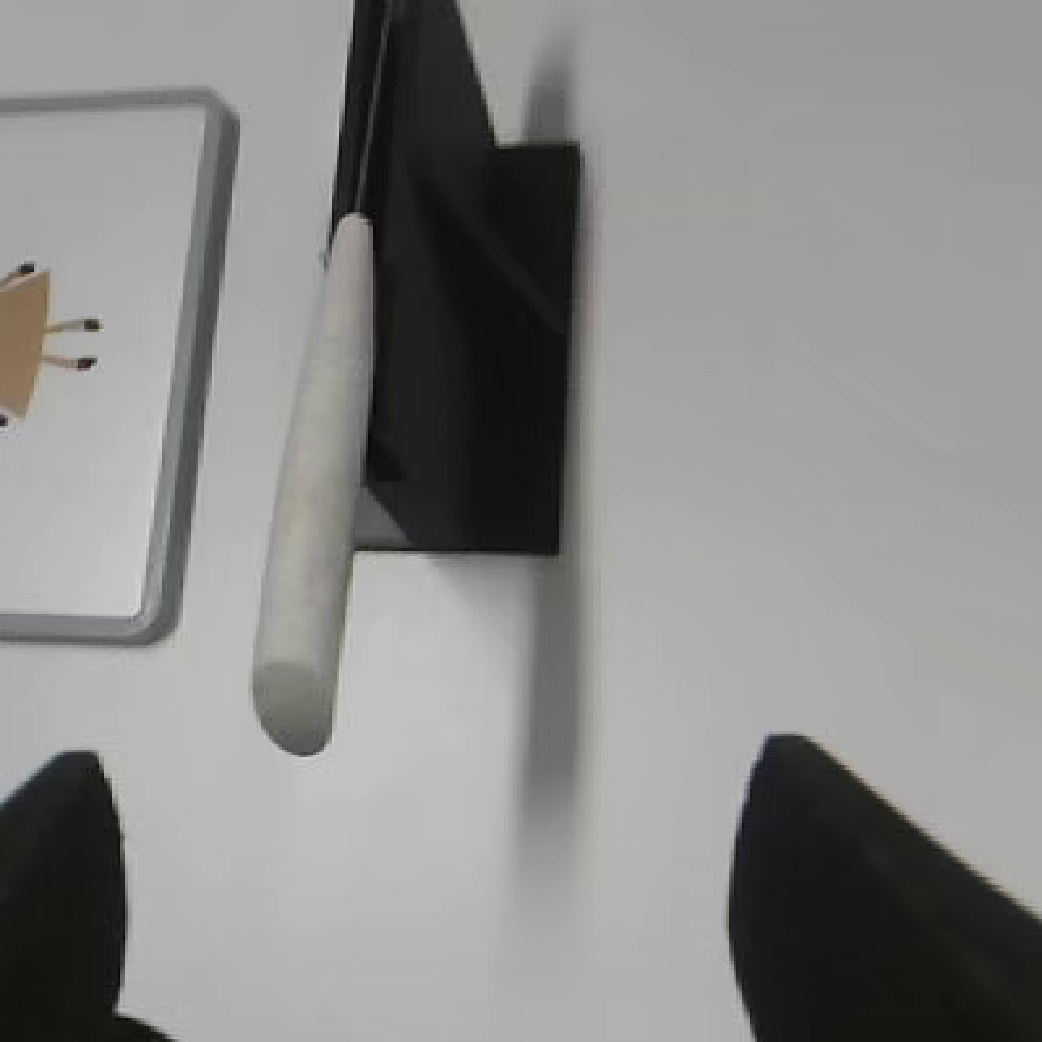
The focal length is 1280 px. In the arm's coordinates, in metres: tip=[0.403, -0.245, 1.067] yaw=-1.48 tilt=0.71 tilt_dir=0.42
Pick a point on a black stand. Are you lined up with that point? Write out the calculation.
Black stand: pixel (476, 220)
Where the gripper would land if it went straight down: (666, 874)
Gap right in the picture ≈ -0.041 m
Gap up in the picture ≈ 0.188 m
Picture right, in the arm's axes = (cos(yaw), sin(yaw)) = (cos(-1.48), sin(-1.48)) = (0.091, -0.996)
Picture up, in the arm's axes = (-sin(yaw), cos(yaw)) = (0.996, 0.091)
Move = gap right × picture right + gap up × picture up = -0.041 × (0.091, -0.996) + 0.188 × (0.996, 0.091) = (0.184, 0.058) m
Goal = tip + move = (0.403, -0.245) + (0.184, 0.058) = (0.587, -0.187) m
Length of the move = √(0.184² + 0.058²) = 0.193 m
Lined up (within 0.02 m)? 0.193 ≥ 0.02, so no
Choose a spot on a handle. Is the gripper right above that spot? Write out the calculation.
Handle: pixel (309, 568)
Where the gripper would land if it went straight down: (666, 874)
Gap right in the picture ≈ -0.063 m
Gap up in the picture ≈ 0.065 m
Picture right, in the arm's axes = (cos(yaw), sin(yaw)) = (cos(-1.48), sin(-1.48)) = (0.091, -0.996)
Picture up, in the arm's axes = (-sin(yaw), cos(yaw)) = (0.996, 0.091)
Move = gap right × picture right + gap up × picture up = -0.063 × (0.091, -0.996) + 0.065 × (0.996, 0.091) = (0.059, 0.069) m
Goal = tip + move = (0.403, -0.245) + (0.059, 0.069) = (0.462, -0.176) m
Length of the move = √(0.059² + 0.069²) = 0.091 m
Lined up (within 0.02 m)? 0.091 ≥ 0.02, so no
